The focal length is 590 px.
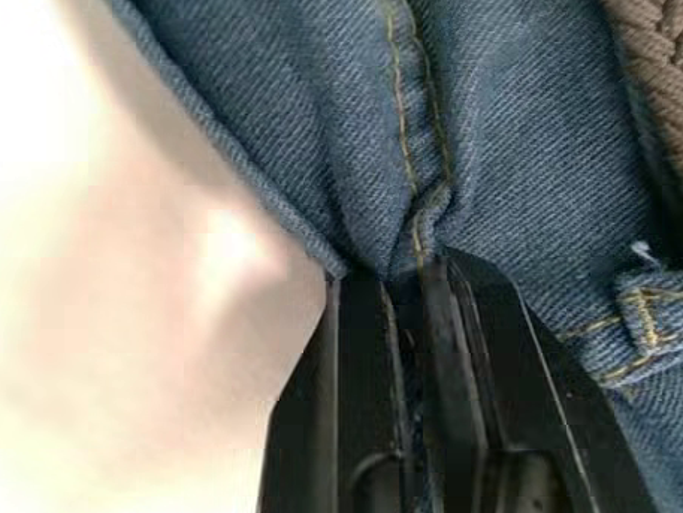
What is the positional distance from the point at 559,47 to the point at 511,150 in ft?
0.06

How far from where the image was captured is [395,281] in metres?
0.09

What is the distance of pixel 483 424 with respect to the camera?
0.06m

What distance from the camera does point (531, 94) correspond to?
0.302 ft

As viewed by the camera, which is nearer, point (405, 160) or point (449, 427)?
point (449, 427)

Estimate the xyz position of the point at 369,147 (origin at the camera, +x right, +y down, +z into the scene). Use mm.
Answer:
(4, -16, 86)

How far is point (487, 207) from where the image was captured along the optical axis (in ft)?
0.31

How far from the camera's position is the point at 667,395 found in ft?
0.30

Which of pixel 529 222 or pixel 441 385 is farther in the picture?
pixel 529 222

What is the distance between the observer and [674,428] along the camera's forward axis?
3.66 inches

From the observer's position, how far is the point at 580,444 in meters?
0.06

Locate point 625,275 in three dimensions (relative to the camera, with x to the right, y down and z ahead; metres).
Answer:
(0.045, 0.003, 0.091)

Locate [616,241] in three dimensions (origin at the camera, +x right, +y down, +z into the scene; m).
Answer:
(0.045, -0.002, 0.093)

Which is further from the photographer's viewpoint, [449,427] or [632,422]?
[632,422]

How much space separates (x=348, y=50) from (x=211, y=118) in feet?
0.07

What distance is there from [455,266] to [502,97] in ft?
0.10

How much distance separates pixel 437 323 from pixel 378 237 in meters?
0.02

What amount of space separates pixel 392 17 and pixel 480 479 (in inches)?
2.51

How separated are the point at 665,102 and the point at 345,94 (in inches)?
1.84

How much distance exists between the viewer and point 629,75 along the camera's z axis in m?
0.09

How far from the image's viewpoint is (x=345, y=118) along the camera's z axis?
84 millimetres
